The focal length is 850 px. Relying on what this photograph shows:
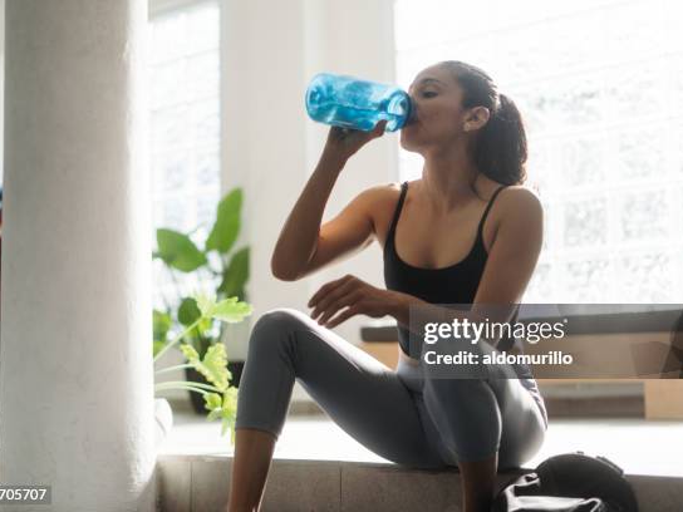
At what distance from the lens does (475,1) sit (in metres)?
4.29

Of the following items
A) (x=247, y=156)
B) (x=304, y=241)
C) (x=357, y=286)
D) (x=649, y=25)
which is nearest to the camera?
(x=357, y=286)

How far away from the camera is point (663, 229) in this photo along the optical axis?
3754 mm

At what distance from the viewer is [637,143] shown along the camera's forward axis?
3.82 meters

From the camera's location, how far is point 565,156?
400 cm

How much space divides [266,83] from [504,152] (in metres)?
2.86

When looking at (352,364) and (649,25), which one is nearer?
(352,364)

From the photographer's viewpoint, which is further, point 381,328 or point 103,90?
point 381,328

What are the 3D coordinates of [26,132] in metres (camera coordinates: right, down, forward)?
(-0.72, -0.28, 1.94)

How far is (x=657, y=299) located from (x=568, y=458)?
2.46m

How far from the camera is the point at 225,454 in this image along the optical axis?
2154mm

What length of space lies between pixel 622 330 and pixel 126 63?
6.83ft

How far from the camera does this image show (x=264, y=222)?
4.37 m

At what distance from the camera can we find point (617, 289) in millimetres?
3834

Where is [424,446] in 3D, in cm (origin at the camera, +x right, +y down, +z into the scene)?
(17, 38, 169)

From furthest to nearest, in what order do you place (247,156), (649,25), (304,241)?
(247,156)
(649,25)
(304,241)

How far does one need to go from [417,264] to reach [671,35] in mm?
2623

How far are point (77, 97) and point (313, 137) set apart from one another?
2.45 m

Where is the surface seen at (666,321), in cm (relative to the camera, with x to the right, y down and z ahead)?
(118, 24, 310)

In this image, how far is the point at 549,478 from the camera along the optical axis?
149 centimetres

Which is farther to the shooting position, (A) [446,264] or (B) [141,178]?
(B) [141,178]

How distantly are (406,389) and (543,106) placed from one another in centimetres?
274

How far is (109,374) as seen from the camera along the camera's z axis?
76.4 inches
